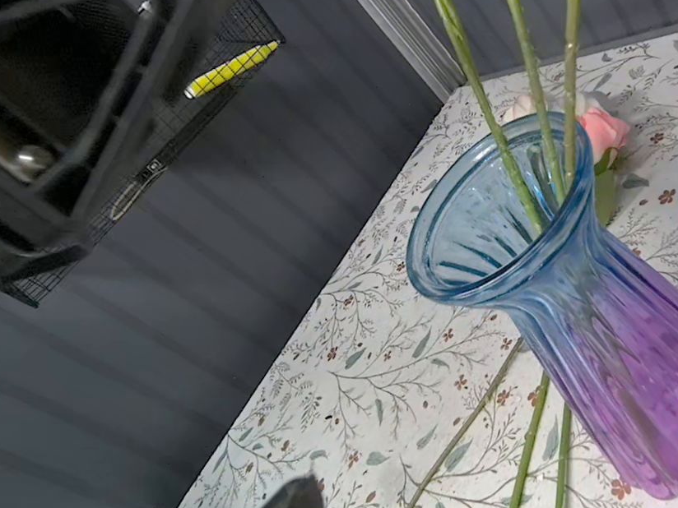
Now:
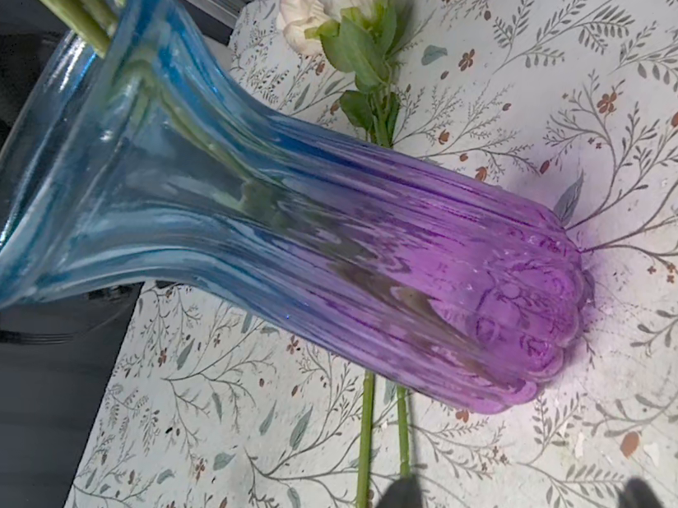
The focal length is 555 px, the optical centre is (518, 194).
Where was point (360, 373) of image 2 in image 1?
[526, 427]
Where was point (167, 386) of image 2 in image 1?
[333, 379]
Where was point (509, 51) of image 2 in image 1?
out of view
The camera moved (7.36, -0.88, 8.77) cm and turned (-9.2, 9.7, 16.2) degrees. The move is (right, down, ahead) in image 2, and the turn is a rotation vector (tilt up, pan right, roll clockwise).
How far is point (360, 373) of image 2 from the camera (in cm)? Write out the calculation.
Match in image 1: (526, 427)
Lens distortion: small, but non-square pixels can throw off triangulation
Estimated depth ≈ 37.4 cm
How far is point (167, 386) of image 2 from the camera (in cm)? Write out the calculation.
Match in image 1: (333, 379)
Lens distortion: small, but non-square pixels can throw off triangulation
Estimated depth ≈ 54.1 cm
